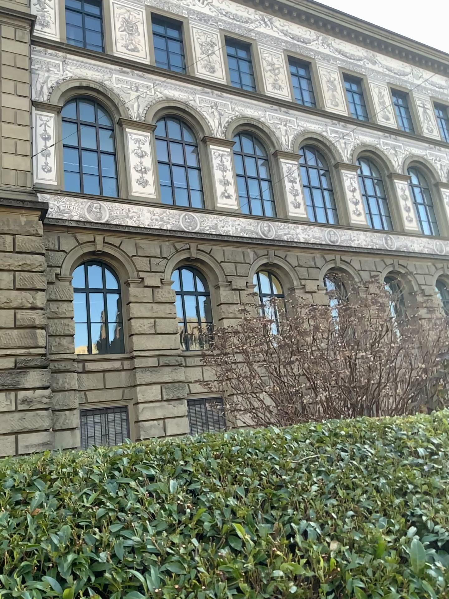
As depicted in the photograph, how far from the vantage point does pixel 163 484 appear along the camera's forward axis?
5.51ft

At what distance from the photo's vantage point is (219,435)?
2268mm

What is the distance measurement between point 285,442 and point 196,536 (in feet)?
2.69

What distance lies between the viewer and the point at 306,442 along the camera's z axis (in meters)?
2.18

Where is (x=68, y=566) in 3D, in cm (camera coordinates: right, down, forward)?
(-39, 69, 126)

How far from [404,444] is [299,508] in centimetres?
78

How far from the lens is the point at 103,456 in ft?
6.14

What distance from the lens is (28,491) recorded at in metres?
1.53

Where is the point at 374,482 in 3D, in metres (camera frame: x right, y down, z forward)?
(0.56, 0.70, 1.84)

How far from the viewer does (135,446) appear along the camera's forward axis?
2080 millimetres

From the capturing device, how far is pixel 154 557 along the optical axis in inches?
51.5

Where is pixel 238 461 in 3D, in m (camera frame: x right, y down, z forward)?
(0.06, 0.65, 1.92)

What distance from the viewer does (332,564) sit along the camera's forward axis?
1.37 meters

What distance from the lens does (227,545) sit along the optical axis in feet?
4.65
